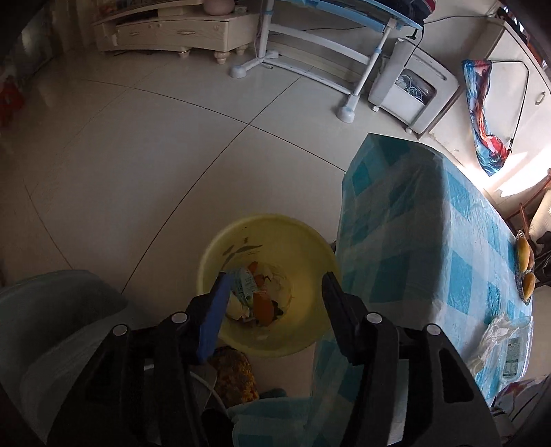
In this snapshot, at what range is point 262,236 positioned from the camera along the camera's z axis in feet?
1.293

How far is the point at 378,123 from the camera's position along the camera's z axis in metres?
0.928

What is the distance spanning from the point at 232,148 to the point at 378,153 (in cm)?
50.7

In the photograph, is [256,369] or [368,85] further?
[368,85]

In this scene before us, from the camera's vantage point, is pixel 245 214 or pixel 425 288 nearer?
pixel 425 288

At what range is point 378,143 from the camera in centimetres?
32.9

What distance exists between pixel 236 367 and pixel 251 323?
113mm

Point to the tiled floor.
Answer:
(155, 155)

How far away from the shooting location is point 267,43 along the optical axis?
3.404 feet

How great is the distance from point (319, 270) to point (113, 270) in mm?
553

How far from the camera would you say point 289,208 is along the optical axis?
0.635 meters

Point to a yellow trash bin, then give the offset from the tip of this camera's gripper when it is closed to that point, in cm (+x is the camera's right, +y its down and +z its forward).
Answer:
[310, 327], offset (6.3, 14.4, 20.0)

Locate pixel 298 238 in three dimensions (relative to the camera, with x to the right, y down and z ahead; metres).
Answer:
(0.042, 0.026, 0.365)

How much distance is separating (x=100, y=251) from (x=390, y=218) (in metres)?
0.729

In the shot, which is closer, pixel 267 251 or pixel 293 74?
pixel 267 251

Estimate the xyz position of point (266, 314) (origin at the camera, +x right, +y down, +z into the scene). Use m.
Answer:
(-0.017, 0.213, 0.465)

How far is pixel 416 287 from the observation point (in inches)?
6.26

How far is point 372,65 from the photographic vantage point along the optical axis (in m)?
0.744

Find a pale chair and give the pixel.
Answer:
(52, 327)

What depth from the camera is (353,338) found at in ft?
0.226
